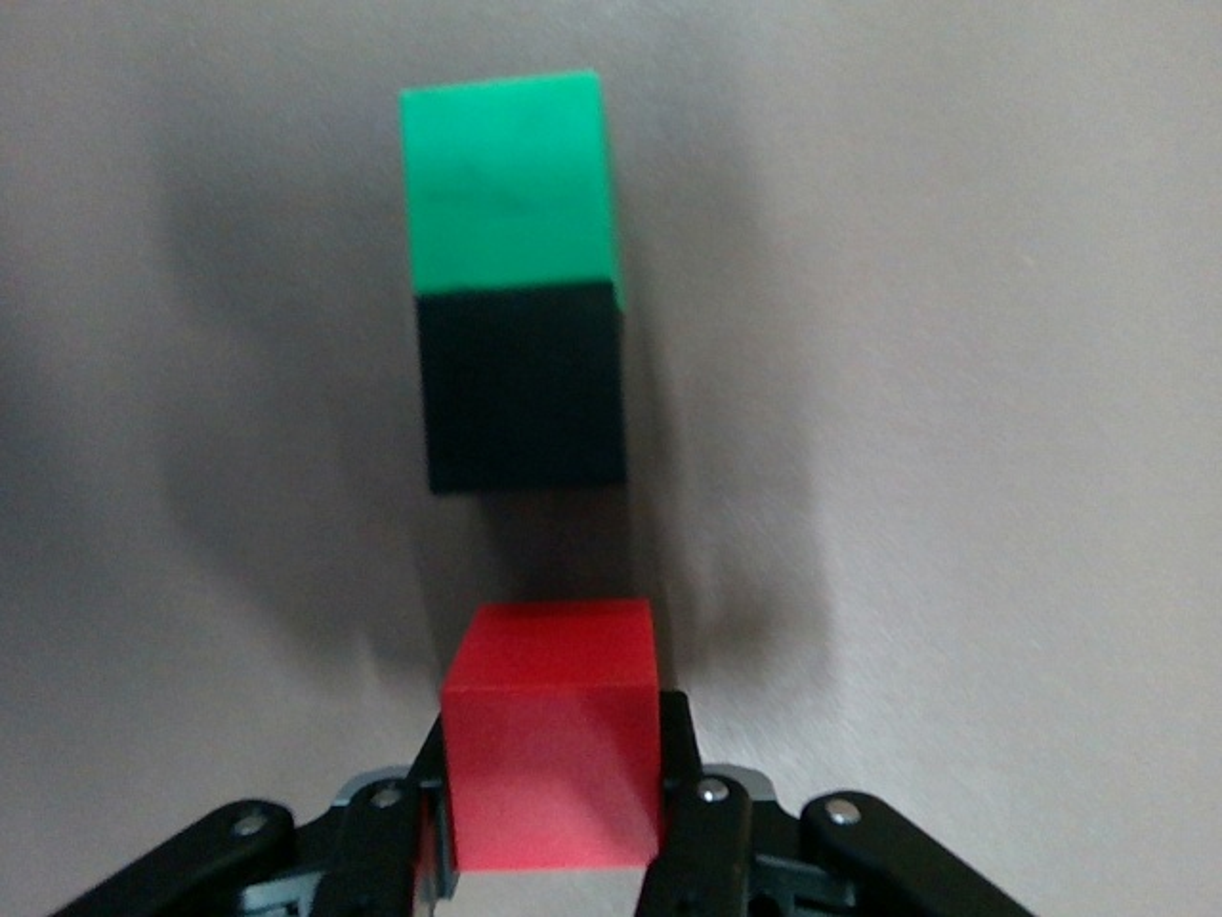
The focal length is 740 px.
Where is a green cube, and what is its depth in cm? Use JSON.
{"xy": [506, 182], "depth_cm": 12.5}
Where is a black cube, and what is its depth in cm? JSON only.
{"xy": [524, 388], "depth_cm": 12.6}
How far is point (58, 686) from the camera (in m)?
0.167
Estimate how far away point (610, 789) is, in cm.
12.0
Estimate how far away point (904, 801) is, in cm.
16.2
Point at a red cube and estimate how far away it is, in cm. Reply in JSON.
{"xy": [554, 755], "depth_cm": 12.0}
